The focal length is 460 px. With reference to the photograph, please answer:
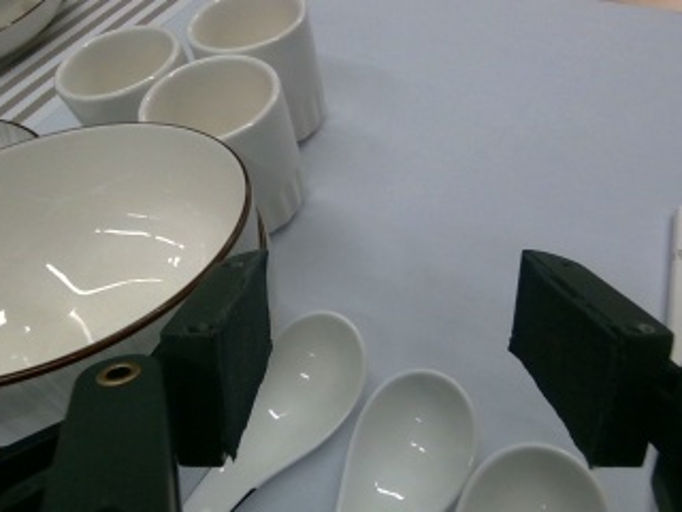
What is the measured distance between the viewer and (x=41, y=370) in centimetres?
9.9

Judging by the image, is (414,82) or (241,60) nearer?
(241,60)

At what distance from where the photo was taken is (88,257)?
175 millimetres

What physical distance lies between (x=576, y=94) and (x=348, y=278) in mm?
180

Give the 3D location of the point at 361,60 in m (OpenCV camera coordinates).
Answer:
(0.014, -0.135, 0.320)

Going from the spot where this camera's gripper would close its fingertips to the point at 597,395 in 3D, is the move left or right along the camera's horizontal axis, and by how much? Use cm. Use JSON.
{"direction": "right", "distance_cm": 2.9}

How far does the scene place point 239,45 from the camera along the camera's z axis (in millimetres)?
269

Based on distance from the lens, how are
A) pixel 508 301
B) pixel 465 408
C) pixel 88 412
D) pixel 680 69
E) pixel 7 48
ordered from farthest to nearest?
1. pixel 7 48
2. pixel 680 69
3. pixel 508 301
4. pixel 465 408
5. pixel 88 412

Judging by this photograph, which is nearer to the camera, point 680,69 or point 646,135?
point 646,135

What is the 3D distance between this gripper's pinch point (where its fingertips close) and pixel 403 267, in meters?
0.110

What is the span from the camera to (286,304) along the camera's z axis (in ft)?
0.716

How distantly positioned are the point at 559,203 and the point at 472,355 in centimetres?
9.5

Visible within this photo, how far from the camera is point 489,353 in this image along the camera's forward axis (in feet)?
0.628

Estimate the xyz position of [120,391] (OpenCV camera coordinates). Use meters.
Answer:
(-0.030, 0.019, 0.064)

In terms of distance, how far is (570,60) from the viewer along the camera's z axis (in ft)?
0.951

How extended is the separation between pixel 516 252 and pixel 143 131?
0.169 meters

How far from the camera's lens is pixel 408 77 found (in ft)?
0.990

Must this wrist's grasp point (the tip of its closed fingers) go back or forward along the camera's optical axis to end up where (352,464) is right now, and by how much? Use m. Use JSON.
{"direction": "forward", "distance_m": 0.050}

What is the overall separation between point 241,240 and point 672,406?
0.096 meters

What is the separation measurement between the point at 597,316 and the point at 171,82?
0.679 ft

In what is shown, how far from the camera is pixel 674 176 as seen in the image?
0.228m

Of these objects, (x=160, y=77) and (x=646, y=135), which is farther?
(x=646, y=135)

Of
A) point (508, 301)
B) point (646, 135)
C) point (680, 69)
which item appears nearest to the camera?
point (508, 301)

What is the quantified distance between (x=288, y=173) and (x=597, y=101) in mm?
187

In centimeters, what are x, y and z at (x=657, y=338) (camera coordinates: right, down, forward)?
(4.7, 1.2, 6.7)

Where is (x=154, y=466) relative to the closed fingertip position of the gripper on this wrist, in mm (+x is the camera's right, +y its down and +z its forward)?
(-33, 17, -60)

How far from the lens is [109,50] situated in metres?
0.250
